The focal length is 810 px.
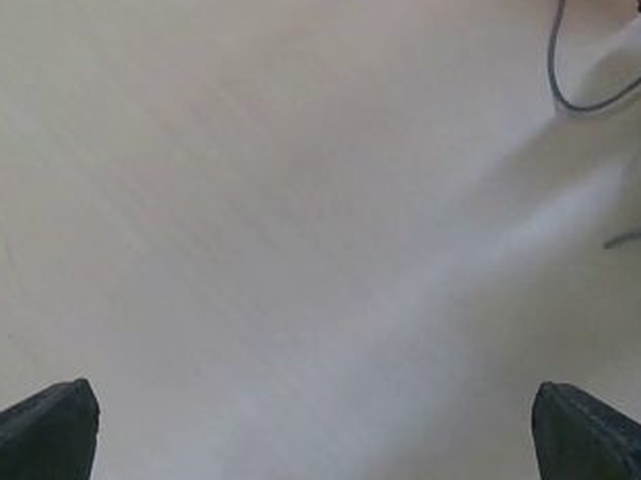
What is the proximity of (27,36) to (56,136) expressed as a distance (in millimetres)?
45

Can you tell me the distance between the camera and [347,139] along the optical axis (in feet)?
0.988

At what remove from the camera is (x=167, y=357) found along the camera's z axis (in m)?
0.281

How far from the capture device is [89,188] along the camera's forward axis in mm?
301

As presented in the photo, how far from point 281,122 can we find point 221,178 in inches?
1.20

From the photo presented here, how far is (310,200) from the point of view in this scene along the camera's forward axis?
0.295 m

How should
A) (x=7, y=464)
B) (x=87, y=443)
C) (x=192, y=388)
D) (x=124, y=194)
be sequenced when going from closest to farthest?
1. (x=7, y=464)
2. (x=87, y=443)
3. (x=192, y=388)
4. (x=124, y=194)

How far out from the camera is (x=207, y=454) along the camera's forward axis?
0.270 meters

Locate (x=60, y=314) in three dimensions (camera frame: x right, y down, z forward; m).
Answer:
(-0.092, 0.027, 0.288)

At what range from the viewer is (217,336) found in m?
0.282

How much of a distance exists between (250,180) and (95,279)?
0.216 feet

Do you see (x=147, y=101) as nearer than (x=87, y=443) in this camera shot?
No

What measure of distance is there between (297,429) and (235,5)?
0.164 meters

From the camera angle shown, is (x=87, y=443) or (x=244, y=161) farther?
(x=244, y=161)

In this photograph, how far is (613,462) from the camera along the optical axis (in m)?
0.106

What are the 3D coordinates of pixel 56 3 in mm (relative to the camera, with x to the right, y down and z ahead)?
(-103, -92, 325)

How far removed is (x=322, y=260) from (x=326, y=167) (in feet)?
0.115

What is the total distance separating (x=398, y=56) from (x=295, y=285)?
3.78 inches

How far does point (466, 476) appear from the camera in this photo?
26.3 cm

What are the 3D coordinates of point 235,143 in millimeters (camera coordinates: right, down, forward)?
(-31, -35, 303)

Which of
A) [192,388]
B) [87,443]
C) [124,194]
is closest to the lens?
[87,443]

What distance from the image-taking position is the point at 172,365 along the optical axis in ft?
0.919

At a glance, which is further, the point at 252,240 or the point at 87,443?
the point at 252,240
